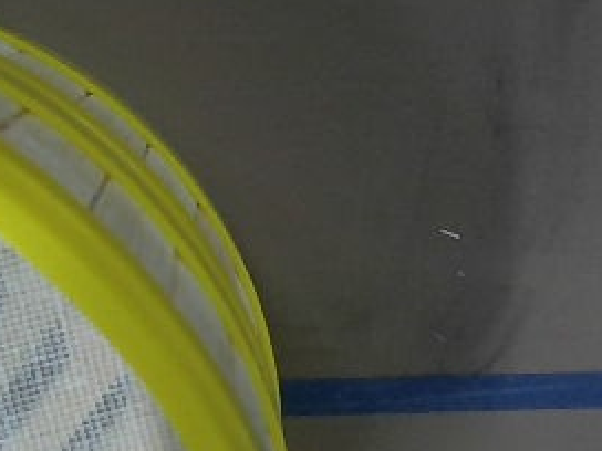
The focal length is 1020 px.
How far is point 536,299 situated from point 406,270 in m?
0.034

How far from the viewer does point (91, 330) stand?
0.533ft

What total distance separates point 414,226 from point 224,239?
1.95 inches

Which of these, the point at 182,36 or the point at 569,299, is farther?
the point at 569,299

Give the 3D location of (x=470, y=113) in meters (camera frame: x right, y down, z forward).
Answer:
(0.041, -0.027, 0.249)

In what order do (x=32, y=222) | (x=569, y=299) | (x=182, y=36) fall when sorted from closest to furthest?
(x=32, y=222) → (x=182, y=36) → (x=569, y=299)

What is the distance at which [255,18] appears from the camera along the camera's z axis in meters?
0.240

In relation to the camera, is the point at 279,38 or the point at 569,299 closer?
the point at 279,38

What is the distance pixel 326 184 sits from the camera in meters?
0.251

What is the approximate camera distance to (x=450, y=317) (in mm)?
261

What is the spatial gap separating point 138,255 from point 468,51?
0.435 ft

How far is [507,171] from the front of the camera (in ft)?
0.831

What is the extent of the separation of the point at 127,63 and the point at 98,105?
0.022 m

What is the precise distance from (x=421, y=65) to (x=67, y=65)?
0.275 ft

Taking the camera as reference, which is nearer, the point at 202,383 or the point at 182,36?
the point at 202,383

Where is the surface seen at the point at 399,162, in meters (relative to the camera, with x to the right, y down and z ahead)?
(0.024, -0.015, 0.251)

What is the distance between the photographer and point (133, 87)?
0.793 ft

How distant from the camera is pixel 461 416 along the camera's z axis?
26.8 cm

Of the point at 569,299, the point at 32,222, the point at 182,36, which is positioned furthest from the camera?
the point at 569,299

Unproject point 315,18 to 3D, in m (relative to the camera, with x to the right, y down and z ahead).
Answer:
(0.003, -0.049, 0.241)

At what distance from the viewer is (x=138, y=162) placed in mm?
196

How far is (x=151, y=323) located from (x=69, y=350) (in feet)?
0.134

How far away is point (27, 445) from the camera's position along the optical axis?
168 millimetres
